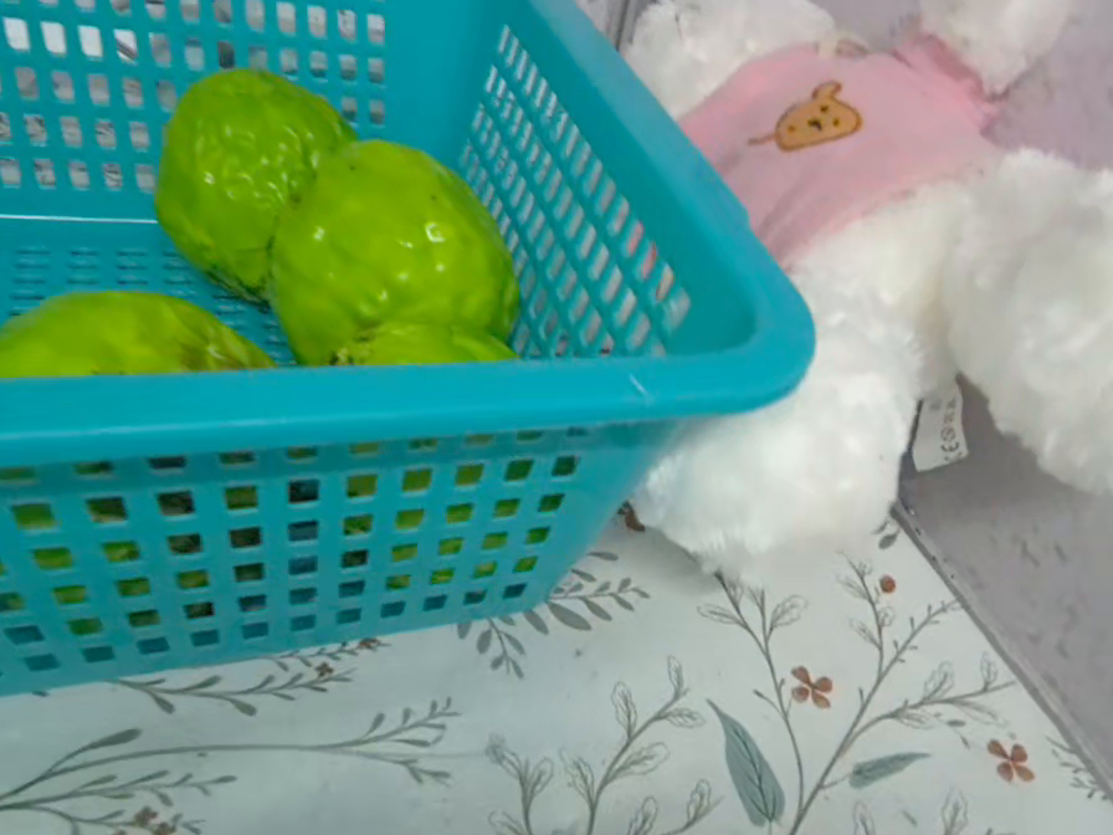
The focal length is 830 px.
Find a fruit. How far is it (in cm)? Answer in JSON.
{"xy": [247, 143], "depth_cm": 28.6}
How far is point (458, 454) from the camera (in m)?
0.17
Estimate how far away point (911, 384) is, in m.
0.24
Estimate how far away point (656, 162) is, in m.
0.24
